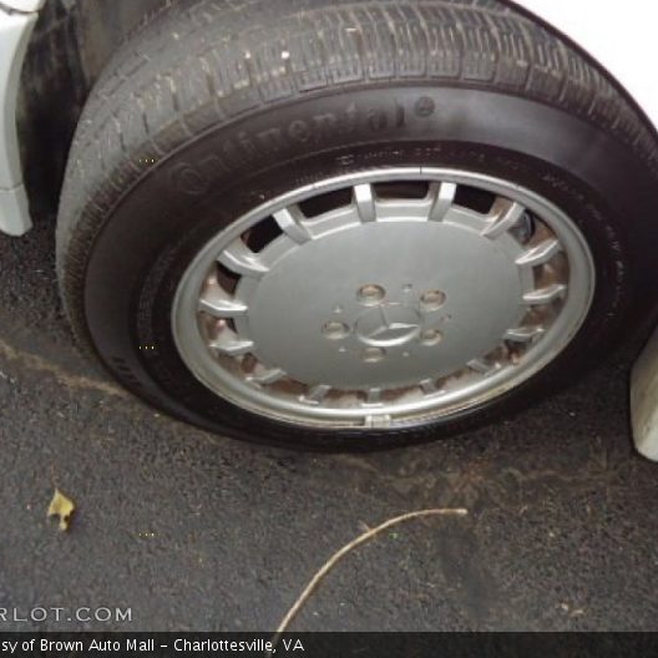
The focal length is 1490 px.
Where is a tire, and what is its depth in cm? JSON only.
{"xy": [337, 119], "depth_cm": 138.2}
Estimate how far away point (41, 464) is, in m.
1.792
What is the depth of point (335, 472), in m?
1.827
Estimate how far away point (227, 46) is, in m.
1.397
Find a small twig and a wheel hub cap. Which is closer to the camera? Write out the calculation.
Small twig: pixel (347, 550), depth: about 176.0 cm
Wheel hub cap: pixel (383, 299), depth: about 156.5 cm
Comparison: 156.5 < 176.0
Answer: wheel hub cap
